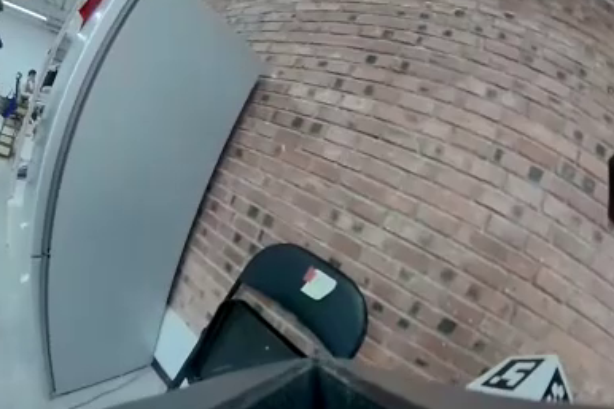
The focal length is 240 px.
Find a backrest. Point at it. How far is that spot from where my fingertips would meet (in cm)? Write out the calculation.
Where the fingertips would meet: pixel (323, 350), depth ≈ 11.0 cm
Backrest: pixel (290, 276), depth ≈ 70.7 cm
Forward = object depth - fingertip depth = 70.7 - 11.0 = 59.7 cm
Right of the fingertips ≈ -5.7 cm
Down from the fingertips ≈ 5.4 cm
Straight-line distance = √(forward² + right² + down²) = √(59.7² + (-5.7)² + 5.4²) = 60.2 cm
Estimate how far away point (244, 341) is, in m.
0.710
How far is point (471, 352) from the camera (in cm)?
53.1
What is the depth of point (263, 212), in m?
0.817
